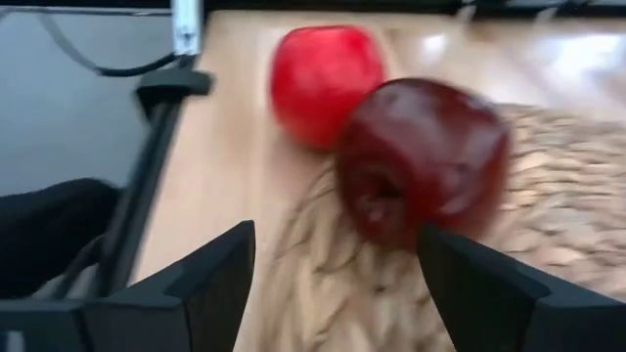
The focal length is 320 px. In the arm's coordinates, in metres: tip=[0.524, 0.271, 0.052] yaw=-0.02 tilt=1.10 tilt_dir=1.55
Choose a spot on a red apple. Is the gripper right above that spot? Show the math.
Red apple: at (327, 65)
Where the gripper would land: (333, 288)
Gap right in the image ~ -0.003 m
Gap up in the image ~ 0.108 m
Image right, in the arm's axes = (cos(yaw), sin(yaw)) = (cos(-0.02), sin(-0.02)) = (1.000, -0.020)
Image up, in the arm's axes = (-sin(yaw), cos(yaw)) = (0.020, 1.000)
Move = gap right * image right + gap up * image up = -0.003 * (1.000, -0.020) + 0.108 * (0.020, 1.000) = (-0.001, 0.108) m
Target = tip + move = (0.524, 0.271) + (-0.001, 0.108) = (0.523, 0.379) m
Length of the move = sqrt((-0.001)**2 + 0.108**2) = 0.108 m
Lined up (within 0.02 m)? 0.108 >= 0.02, so no
